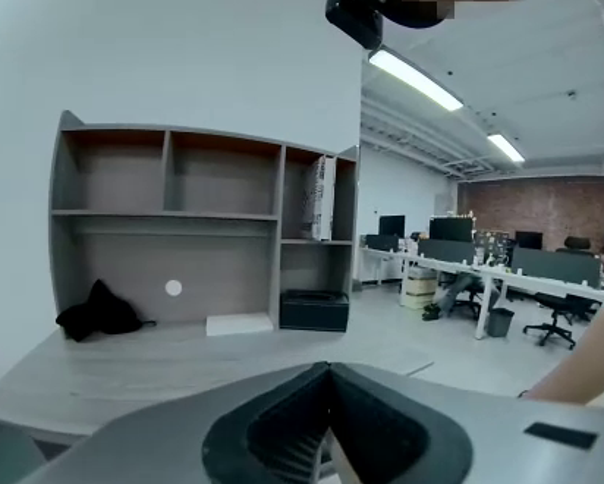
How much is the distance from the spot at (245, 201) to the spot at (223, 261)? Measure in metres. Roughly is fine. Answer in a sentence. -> The distance from the spot at (245, 201) to the spot at (223, 261) is 0.2 metres.
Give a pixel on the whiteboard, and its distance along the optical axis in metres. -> This photo doesn't show any whiteboard.
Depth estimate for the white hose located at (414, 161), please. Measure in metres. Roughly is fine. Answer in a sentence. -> I'd need a view that shows the white hose, and this one doesn't.
